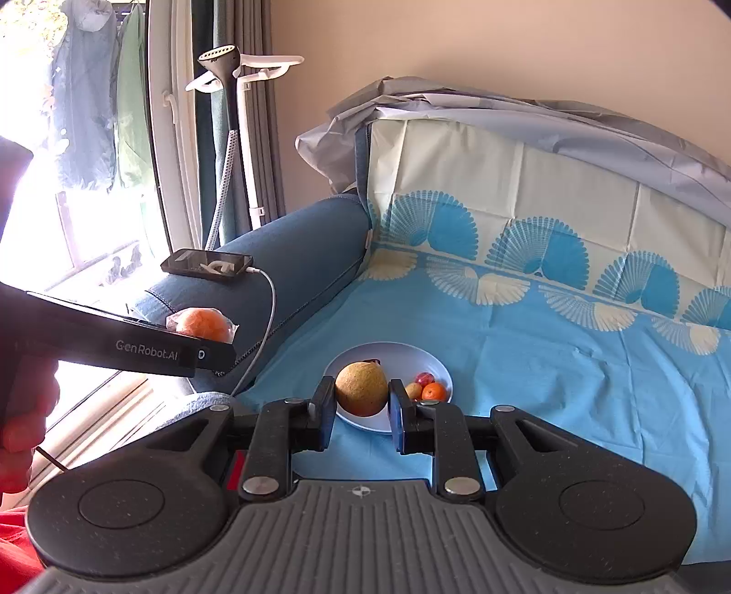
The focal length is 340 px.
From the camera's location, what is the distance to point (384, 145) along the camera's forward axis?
0.85 m

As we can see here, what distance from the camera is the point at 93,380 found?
0.93 metres

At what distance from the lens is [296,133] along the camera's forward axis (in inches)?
44.36

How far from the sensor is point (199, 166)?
38.93 inches

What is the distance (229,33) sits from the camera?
76.1 centimetres

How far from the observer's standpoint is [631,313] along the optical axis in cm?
66.2

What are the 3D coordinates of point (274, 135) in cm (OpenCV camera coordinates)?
(-32.9, -63.7, 113.5)

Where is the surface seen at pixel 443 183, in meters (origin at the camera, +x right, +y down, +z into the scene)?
(0.204, -0.307, 0.807)

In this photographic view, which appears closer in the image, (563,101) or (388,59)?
(563,101)

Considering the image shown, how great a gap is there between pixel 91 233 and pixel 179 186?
105.8cm

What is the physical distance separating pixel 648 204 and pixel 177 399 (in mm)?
1087

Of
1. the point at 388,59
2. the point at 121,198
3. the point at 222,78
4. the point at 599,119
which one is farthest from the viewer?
the point at 121,198

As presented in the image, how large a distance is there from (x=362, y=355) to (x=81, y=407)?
1.04 metres

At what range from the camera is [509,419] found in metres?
0.09

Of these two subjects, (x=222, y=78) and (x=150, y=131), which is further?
(x=150, y=131)

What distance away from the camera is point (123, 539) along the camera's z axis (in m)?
0.04

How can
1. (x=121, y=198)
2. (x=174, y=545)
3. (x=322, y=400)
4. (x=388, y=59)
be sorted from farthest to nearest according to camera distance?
(x=121, y=198) > (x=388, y=59) > (x=322, y=400) > (x=174, y=545)

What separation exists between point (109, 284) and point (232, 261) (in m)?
2.04

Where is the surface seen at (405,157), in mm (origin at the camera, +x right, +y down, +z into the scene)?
(111, -385, 827)

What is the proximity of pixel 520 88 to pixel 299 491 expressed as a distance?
40.83 inches

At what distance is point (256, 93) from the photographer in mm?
971

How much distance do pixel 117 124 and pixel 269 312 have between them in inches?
54.80

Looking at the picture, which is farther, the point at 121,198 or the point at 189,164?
the point at 121,198
